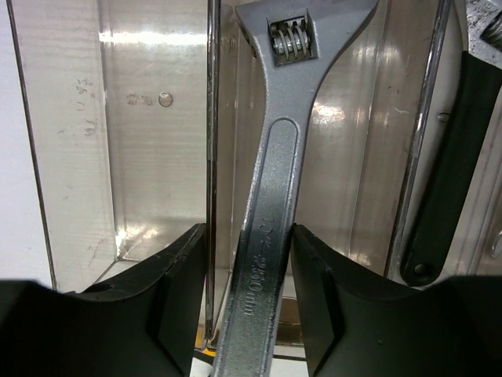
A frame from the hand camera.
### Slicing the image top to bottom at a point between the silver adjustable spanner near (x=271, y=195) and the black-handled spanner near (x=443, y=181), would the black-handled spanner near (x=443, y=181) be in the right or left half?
right

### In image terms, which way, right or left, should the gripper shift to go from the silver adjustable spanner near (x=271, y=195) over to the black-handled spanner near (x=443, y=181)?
right

